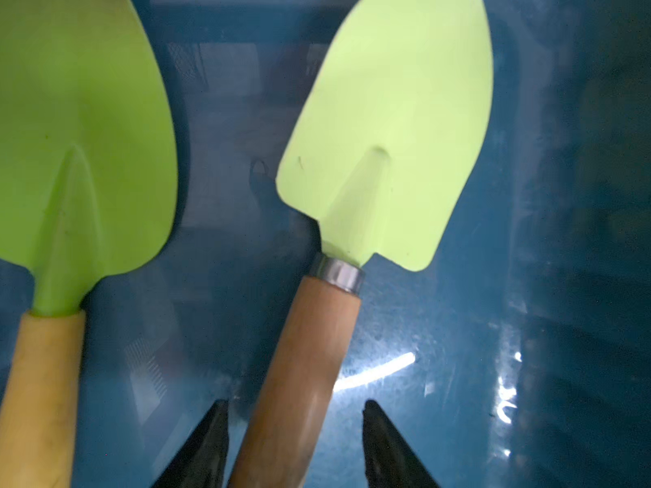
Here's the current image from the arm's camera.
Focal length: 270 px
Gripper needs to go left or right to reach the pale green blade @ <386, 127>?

right

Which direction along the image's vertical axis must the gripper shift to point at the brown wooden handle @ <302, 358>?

up

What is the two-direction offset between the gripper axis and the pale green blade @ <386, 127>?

0.029 m to the right; 0.078 m up

